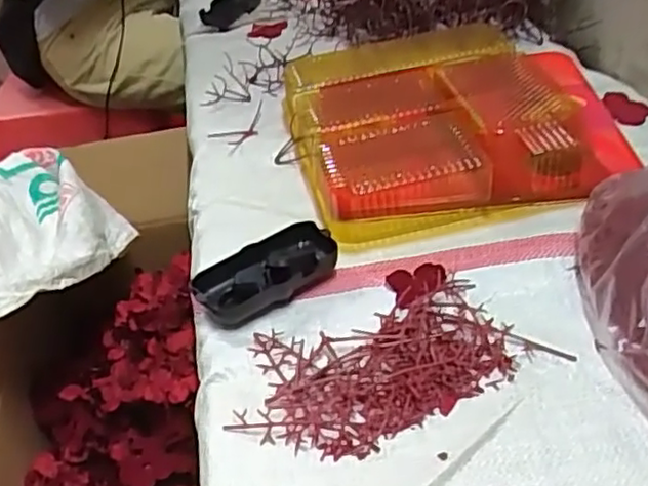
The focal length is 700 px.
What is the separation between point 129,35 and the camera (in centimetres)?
105.2

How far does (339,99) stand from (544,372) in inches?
13.25

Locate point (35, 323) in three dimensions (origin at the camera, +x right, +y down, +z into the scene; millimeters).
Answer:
(-442, 123, 1050)

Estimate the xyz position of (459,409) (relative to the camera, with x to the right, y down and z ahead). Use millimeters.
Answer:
(82, 101, 429)

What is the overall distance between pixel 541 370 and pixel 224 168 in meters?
0.36

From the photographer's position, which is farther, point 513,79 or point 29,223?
point 29,223

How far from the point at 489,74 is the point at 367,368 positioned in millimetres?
369

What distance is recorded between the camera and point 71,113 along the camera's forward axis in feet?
3.60

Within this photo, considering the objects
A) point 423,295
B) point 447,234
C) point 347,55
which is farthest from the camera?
point 347,55

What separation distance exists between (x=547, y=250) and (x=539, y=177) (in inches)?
2.81

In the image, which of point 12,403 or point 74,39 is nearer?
point 12,403

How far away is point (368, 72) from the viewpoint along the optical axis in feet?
2.32

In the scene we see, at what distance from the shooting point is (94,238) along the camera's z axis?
813 mm

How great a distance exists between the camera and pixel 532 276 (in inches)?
20.36

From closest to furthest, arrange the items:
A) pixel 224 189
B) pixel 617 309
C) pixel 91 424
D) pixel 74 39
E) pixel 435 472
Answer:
pixel 435 472, pixel 617 309, pixel 224 189, pixel 91 424, pixel 74 39

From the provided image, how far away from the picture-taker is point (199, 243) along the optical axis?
0.58 metres

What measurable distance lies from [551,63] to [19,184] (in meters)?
0.64

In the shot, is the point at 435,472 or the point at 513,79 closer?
the point at 435,472

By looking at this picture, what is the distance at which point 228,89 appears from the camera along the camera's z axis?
0.77 m

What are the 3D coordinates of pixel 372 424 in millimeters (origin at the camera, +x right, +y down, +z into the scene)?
(29, 109, 422)

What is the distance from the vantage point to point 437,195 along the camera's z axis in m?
0.58

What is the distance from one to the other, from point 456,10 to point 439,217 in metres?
0.37

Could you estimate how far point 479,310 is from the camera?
48.5 centimetres
